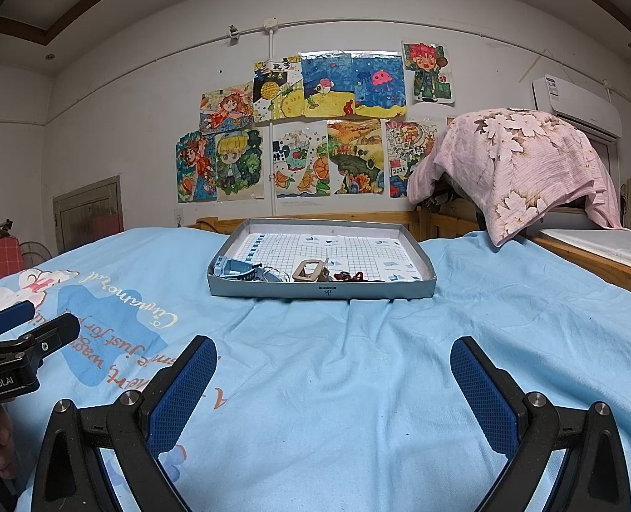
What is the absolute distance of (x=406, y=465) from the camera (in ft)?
0.418

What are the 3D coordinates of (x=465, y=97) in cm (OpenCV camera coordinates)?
(76.1, -82.6, 111.4)

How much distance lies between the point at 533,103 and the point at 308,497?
1870mm

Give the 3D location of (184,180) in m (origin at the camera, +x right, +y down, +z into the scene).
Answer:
(-0.707, -0.404, 1.353)

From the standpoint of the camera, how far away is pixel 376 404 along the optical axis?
0.184 m

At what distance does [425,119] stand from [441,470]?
139.9 centimetres

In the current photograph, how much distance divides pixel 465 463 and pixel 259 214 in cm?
133.4

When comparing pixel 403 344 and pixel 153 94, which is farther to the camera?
pixel 153 94

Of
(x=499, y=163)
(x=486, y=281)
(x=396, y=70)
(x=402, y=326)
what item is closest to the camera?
(x=402, y=326)

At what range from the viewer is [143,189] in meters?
1.389

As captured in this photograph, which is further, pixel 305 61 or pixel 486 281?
pixel 305 61

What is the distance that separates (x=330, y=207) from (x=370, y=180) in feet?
0.759

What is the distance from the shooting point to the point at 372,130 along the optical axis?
121.3 cm

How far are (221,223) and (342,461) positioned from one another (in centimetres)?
132.9

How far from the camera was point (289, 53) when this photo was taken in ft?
3.792

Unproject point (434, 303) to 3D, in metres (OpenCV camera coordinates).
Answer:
(0.163, 0.065, 0.358)

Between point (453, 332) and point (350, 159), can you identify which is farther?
point (350, 159)

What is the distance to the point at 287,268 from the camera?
47.9 cm

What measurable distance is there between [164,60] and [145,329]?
171.5 centimetres

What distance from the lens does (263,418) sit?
0.170 meters

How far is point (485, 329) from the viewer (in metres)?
0.211

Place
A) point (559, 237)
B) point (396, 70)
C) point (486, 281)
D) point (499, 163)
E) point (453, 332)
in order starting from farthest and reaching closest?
point (396, 70), point (499, 163), point (559, 237), point (486, 281), point (453, 332)

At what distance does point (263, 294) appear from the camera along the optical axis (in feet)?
1.320
